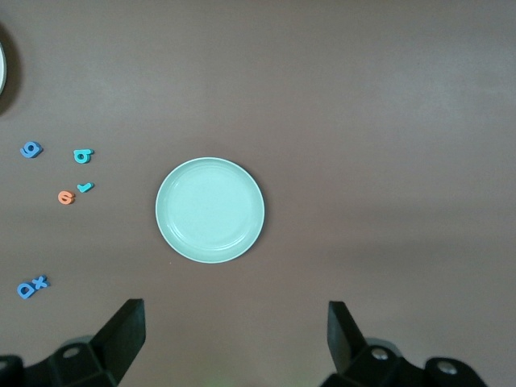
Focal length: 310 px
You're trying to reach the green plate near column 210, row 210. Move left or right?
left
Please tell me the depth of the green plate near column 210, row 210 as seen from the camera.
around 59.0 cm
